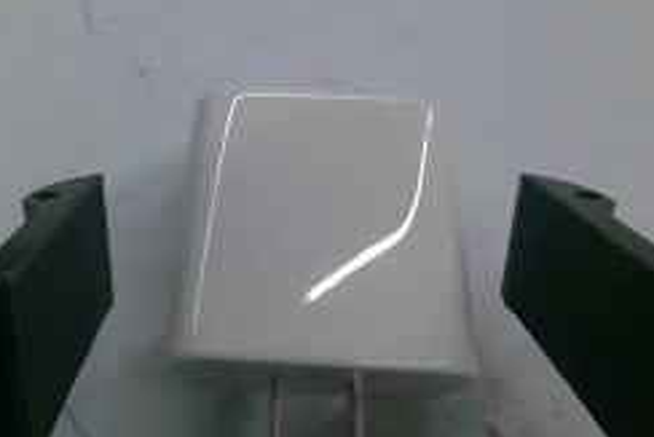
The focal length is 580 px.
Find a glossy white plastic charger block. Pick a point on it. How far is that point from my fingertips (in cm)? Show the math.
Where the fingertips would meet: pixel (307, 244), depth ≈ 11.4 cm
Glossy white plastic charger block: pixel (322, 285), depth ≈ 8.7 cm
Ahead = object depth − fingertip depth = 8.7 − 11.4 = -2.7 cm
Right of the fingertips ≈ 0.0 cm
Down from the fingertips ≈ 0.4 cm
Straight-line distance = √(ahead² + right² + down²) = √((-2.7)² + 0.0² + 0.4²) = 2.7 cm
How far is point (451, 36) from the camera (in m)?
0.145
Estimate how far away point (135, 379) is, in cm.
10.8
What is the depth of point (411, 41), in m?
0.144
